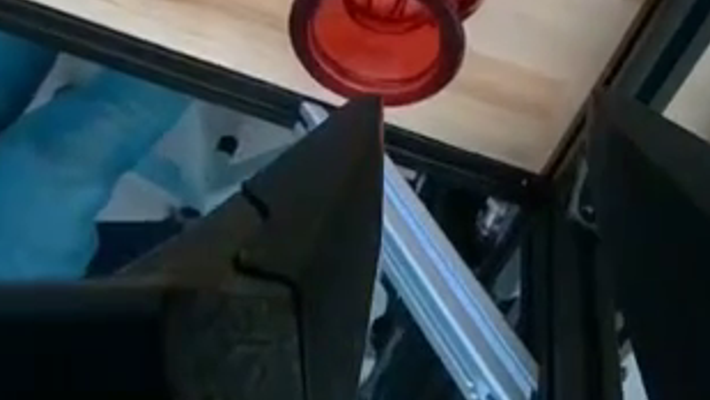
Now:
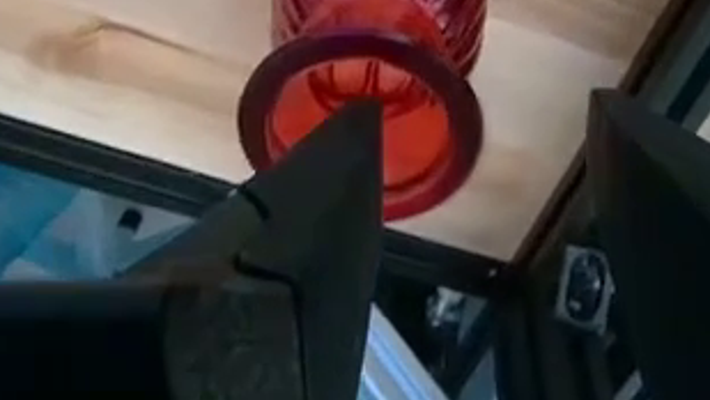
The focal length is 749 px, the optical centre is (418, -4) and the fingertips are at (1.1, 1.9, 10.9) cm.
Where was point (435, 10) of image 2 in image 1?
out of view
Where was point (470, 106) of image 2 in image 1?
[460, 21]
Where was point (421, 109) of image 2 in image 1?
[425, 27]
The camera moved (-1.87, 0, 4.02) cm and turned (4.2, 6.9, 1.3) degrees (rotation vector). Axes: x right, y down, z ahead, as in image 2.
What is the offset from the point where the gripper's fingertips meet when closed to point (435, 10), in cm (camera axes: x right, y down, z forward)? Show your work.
In image 1: out of view, so can't triangulate
Estimated depth ≈ 13.5 cm
Right of the camera = (x - centre x) × depth / focal length = (435 - 418) × 13.5 / 749 = 0.3 cm
Down from the camera = (y - centre y) × depth / focal length = (10 - (-4)) × 13.5 / 749 = 0.3 cm
Offset = (right, down, depth) - fingertips = (0.3, 0.3, 13.5) - (1.1, 1.9, 10.9) = (-0.8, -1.6, 2.6) cm
Would the fingertips close on that exact spot? no
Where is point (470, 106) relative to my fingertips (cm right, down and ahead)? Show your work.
In image 1: (460, 21)
Lens distortion: small
Corrected for the turn = (460, 21) rotated by (-4.2, -6.9, -1.3) degrees = (371, 76)
Parallax in x = 371 - 470 = -99 px
Pixels from centre = 371 - 418 = -47 px
Depth = (focal length × move right - pixels from centre × move ahead) / parallax = (749 × (-1.87) - (-47) × 4.02) / (-99) = (-1400.63 - (-188.94)) / (-99) = -1211.69 / (-99) = 12.2 cm
Right of the camera = (x - centre x) × depth / focal length = (470 - 418) × 12.2 / 749 = 0.8 cm
Down from the camera = (y - centre y) × depth / focal length = (106 - (-4)) × 12.2 / 749 = 1.8 cm
Offset = (right, down, depth) - fingertips = (0.8, 1.8, 12.2) - (1.1, 1.9, 10.9) = (-0.3, -0.1, 1.3) cm
Would the fingertips close on that exact spot? maybe
